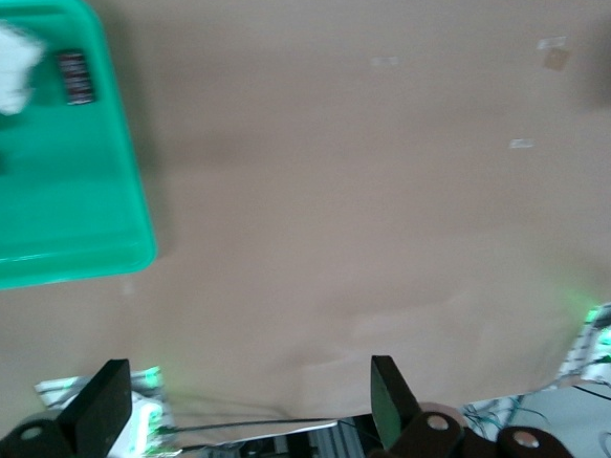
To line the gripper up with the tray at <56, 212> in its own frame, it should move 26.8 cm left and 3.1 cm up.
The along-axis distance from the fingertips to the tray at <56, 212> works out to 34.2 cm.
